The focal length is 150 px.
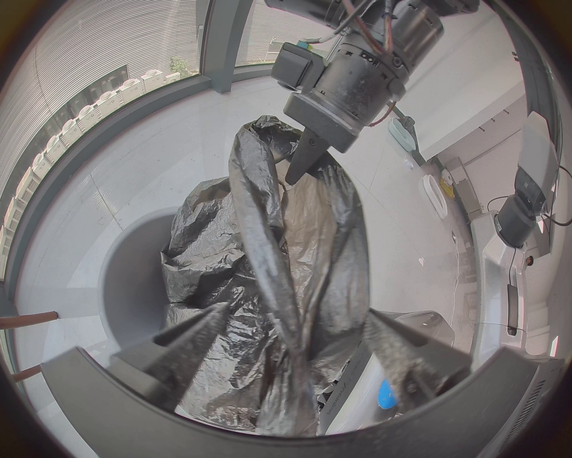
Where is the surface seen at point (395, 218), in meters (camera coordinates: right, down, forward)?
(0.618, -0.064, 0.758)

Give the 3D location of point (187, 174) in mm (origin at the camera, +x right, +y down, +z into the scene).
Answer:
(-303, -171, 415)

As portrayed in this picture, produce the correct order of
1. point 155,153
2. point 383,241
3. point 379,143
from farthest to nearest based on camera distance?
point 379,143 > point 383,241 > point 155,153

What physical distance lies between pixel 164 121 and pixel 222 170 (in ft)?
1.123

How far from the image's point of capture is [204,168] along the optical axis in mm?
441

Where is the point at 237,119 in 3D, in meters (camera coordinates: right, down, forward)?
(-0.201, -0.459, 0.545)

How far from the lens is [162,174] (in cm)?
38.3

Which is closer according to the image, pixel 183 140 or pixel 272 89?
pixel 183 140

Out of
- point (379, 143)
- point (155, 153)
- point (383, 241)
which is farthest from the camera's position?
point (379, 143)

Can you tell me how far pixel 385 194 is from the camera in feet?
2.559

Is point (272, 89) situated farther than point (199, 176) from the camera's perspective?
Yes

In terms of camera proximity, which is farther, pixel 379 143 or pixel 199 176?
pixel 379 143

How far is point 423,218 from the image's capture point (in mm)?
942

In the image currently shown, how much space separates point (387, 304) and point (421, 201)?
975 mm

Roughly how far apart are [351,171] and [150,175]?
83.1 centimetres

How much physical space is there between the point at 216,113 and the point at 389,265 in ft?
3.342

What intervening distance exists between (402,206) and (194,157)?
1.120m

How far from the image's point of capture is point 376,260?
0.607 meters

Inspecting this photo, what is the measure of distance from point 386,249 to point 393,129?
1.286 metres

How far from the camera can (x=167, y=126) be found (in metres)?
0.421

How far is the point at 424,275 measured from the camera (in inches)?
29.74

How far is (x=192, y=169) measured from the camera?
424 mm

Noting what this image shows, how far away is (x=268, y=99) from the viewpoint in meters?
0.657
